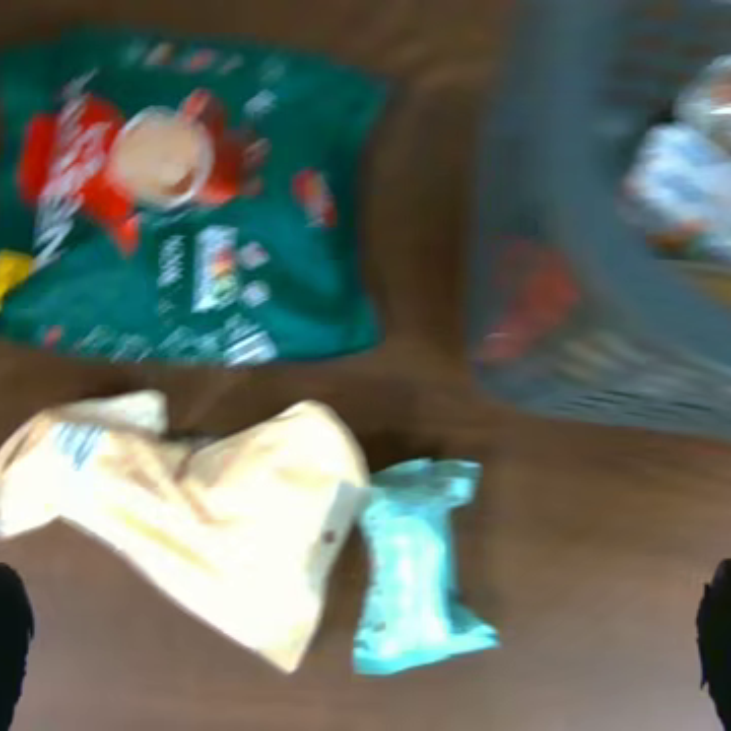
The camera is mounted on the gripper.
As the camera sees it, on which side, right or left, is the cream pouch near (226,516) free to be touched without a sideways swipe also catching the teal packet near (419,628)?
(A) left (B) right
A

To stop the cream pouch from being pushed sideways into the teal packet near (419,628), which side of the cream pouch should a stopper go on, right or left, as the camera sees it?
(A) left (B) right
B

